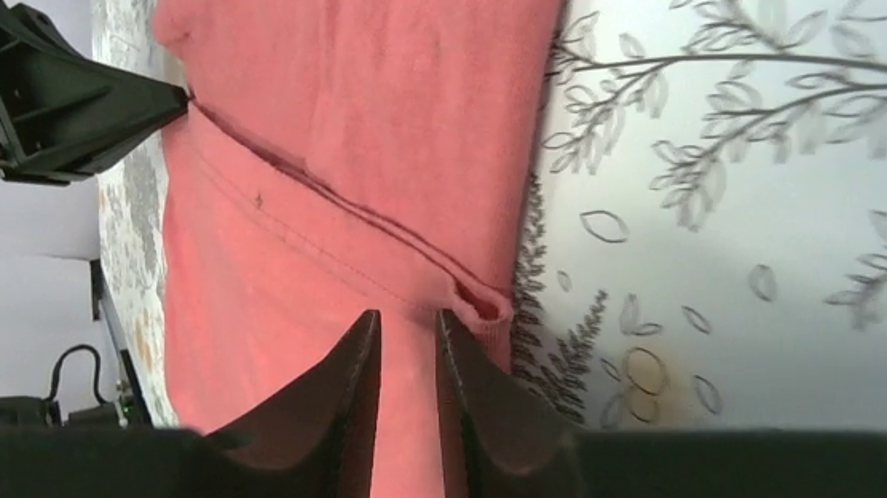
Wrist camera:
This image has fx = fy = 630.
(1) Distance, please: fingertips to the cloth seen at (358,7).
Solution: 0.086 metres
